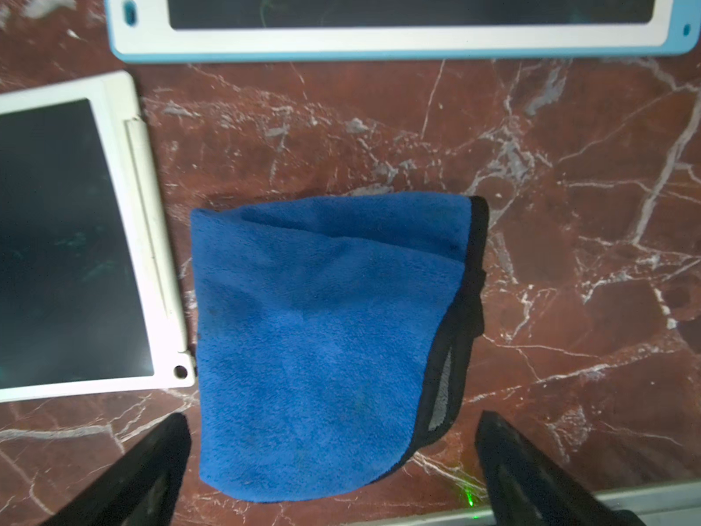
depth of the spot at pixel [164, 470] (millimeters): 79
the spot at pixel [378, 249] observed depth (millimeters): 141
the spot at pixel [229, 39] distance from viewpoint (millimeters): 137
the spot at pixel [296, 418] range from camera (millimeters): 156
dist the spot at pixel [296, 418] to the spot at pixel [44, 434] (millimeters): 165
